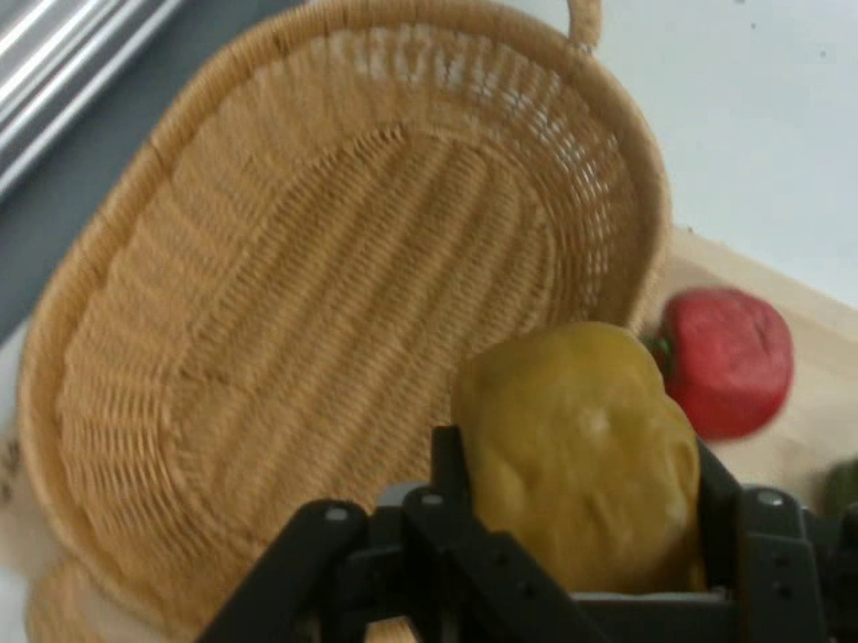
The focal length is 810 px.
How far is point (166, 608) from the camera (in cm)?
35.2
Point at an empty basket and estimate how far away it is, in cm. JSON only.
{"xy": [201, 348], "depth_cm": 45.1}
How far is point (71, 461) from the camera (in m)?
0.390
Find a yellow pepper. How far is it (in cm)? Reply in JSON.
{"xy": [579, 448], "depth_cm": 15.2}
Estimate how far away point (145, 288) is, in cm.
44.4
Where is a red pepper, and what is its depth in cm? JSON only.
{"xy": [727, 359], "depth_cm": 39.6}
